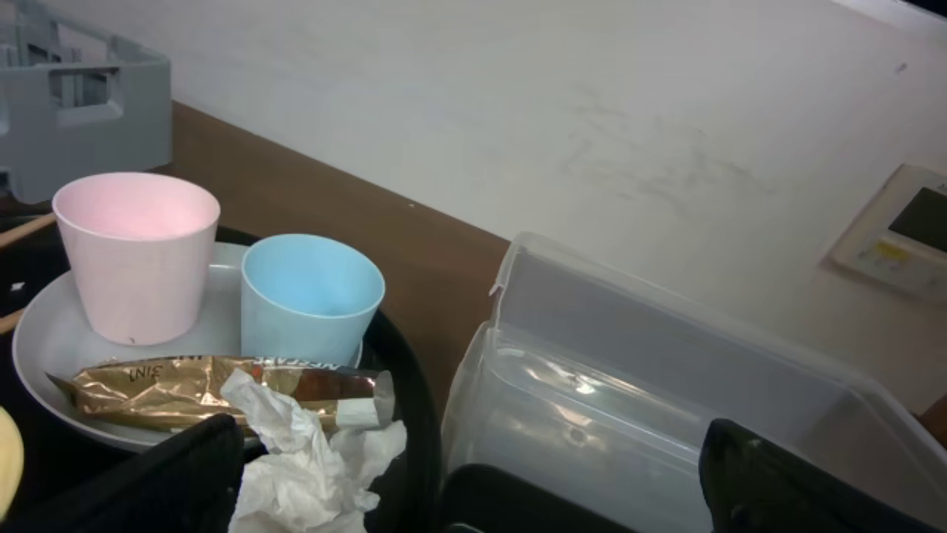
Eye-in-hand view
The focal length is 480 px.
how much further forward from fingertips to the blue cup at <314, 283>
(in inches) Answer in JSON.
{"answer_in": 7.9}

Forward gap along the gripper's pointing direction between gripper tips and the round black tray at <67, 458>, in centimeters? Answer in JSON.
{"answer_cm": 9.5}

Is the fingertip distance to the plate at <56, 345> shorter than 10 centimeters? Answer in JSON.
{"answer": false}

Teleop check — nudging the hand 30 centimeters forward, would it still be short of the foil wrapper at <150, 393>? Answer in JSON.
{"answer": false}

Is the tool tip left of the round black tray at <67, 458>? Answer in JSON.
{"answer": false}

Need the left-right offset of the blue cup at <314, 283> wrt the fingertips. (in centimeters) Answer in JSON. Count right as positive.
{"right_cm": -10.0}

